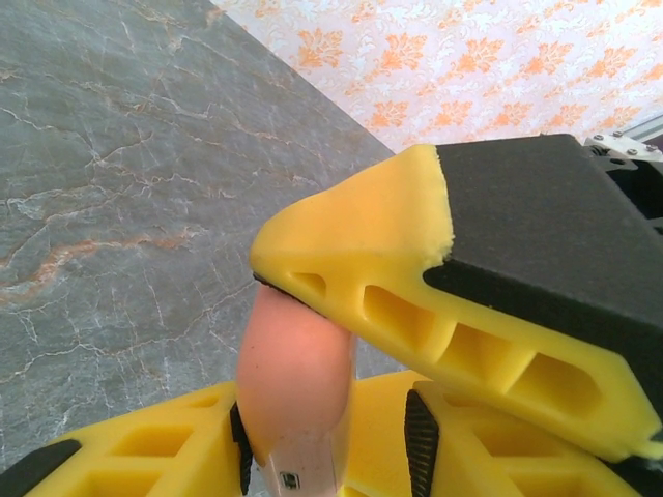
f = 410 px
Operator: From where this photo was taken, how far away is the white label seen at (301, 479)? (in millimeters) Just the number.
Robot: 80
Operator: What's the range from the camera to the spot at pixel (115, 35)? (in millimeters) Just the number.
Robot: 255
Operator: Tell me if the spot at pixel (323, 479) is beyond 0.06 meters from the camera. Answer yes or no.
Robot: yes
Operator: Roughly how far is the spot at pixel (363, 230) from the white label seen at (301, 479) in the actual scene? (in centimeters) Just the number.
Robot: 5.2
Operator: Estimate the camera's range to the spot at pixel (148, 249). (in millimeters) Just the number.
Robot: 217
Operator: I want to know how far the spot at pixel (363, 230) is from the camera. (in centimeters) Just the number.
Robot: 6.3
